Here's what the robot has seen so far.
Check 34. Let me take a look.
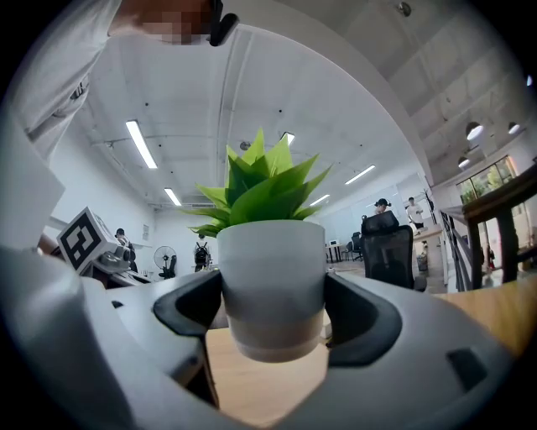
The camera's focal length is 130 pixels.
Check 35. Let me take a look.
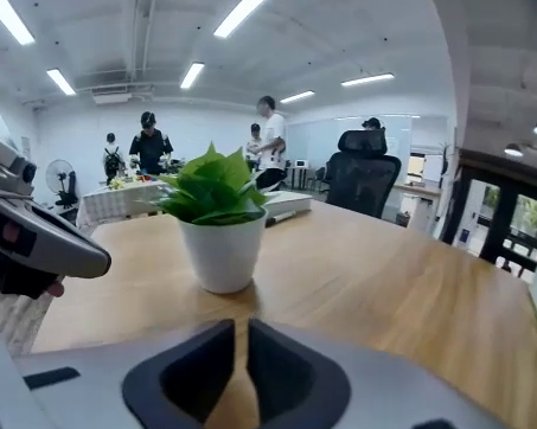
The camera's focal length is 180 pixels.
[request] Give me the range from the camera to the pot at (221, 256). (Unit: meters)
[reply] 0.18 m.
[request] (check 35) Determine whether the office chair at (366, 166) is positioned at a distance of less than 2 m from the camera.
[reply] Yes.
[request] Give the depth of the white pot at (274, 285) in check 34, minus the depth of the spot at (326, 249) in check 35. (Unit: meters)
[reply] -0.23 m.
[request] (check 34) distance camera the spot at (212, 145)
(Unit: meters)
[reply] 2.51 m.
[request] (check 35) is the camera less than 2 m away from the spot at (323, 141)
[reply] No.
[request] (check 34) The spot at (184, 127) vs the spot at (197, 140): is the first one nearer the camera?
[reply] Yes.
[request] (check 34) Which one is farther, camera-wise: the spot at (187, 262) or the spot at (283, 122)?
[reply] The spot at (187, 262).
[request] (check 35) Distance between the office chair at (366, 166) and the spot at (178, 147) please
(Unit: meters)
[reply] 5.00 m.
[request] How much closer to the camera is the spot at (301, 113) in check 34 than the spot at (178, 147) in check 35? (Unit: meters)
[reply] 2.36 m.
